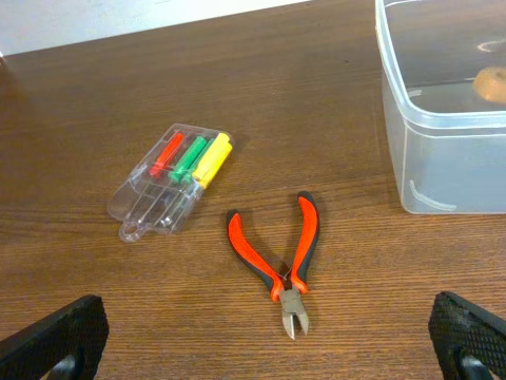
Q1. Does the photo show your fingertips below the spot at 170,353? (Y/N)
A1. N.

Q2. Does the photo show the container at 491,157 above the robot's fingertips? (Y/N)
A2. Y.

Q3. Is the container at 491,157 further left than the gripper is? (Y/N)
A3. N

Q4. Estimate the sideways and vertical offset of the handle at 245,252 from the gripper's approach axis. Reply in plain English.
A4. Aligning the claw with the handle at 245,252 in the gripper's frame takes 1.8 centimetres left and 7.4 centimetres down.

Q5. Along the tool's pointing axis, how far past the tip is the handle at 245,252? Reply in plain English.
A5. In the gripper's forward direction, the gap from the tips to the handle at 245,252 measures 12.9 centimetres.

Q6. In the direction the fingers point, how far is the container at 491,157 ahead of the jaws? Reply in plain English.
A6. In the pointing direction, the distance still to close between the jaws and the container at 491,157 is 10.3 centimetres.

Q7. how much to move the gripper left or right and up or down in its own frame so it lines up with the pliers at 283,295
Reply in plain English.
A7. To center the pliers at 283,295 on the tool axis, the gripper moves 0.9 centimetres right and 8.5 centimetres down.

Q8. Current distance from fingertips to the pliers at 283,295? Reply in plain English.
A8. Measured at the fingertips, my distance to the pliers at 283,295 is 13.0 centimetres.

